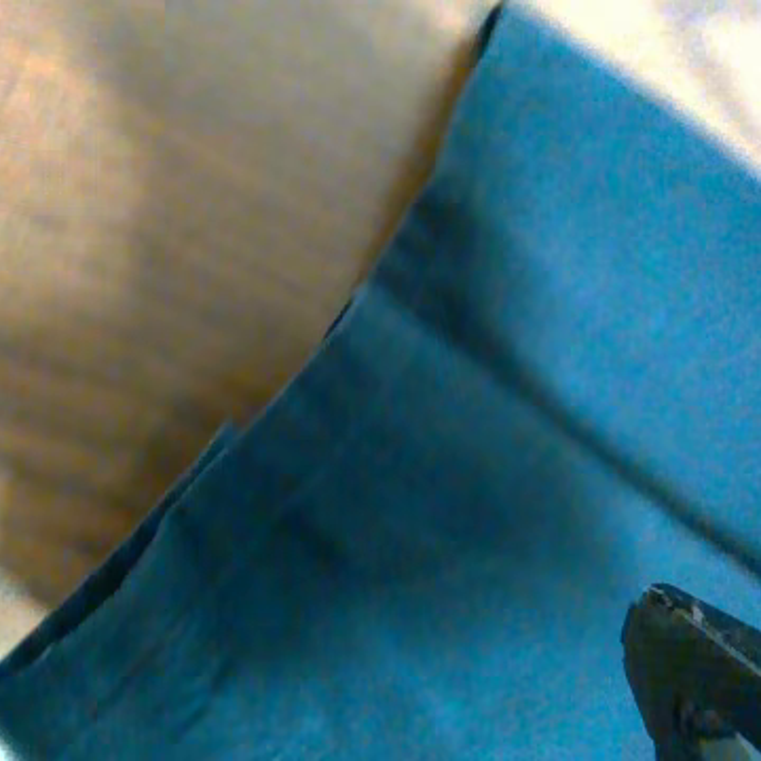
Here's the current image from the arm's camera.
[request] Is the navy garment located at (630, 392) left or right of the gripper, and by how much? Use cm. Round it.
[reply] Around 9 cm right.
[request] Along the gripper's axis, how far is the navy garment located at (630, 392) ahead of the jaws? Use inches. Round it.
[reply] That'd be 4 in.
